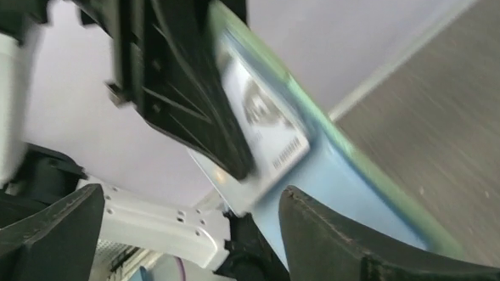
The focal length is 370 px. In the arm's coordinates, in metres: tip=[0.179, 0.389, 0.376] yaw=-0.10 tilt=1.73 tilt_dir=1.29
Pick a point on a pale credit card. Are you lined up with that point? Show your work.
Pale credit card: at (271, 126)
Going straight down, the gripper lands: below the image
Error right in the image ≈ 0.031 m
Error up in the image ≈ 0.038 m
Image right, in the arm's axes = (cos(yaw), sin(yaw)) = (cos(-0.10), sin(-0.10)) = (0.995, -0.100)
Image up, in the arm's axes = (-sin(yaw), cos(yaw)) = (0.100, 0.995)
Move = error right × image right + error up × image up = 0.031 × (0.995, -0.100) + 0.038 × (0.100, 0.995) = (0.035, 0.035) m
Goal = tip + move = (0.179, 0.389) + (0.035, 0.035) = (0.214, 0.424) m
Distance to move = √(0.035² + 0.035²) = 0.049 m
Lined up (within 0.02 m)? 0.049 ≥ 0.02, so no
